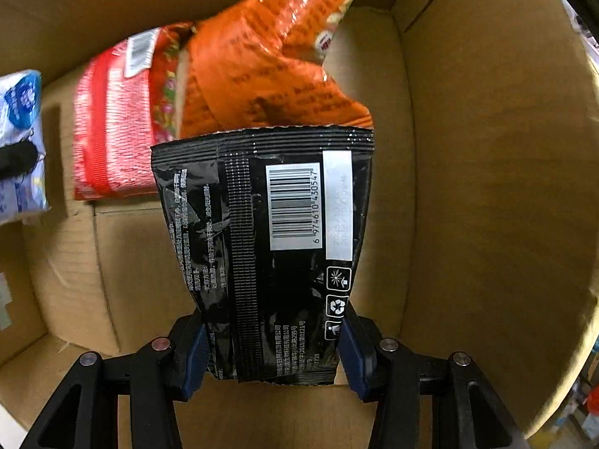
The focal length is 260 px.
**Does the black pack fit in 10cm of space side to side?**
Yes

